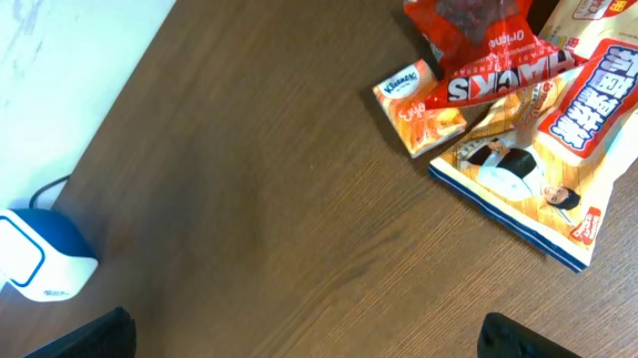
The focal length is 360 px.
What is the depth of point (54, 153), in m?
0.510
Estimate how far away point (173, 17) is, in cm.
48.0
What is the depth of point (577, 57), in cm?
24.8
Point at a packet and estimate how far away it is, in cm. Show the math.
Pixel: (425, 126)
Edge pixels: (398, 72), (441, 142)
Apparent size = √((441 − 398)² + (142 − 72)²) = 82 px
True size ≈ 7.5 cm
Distance = focal length × true size / apparent size = 360 × 7.5 / 82 = 32.9 cm
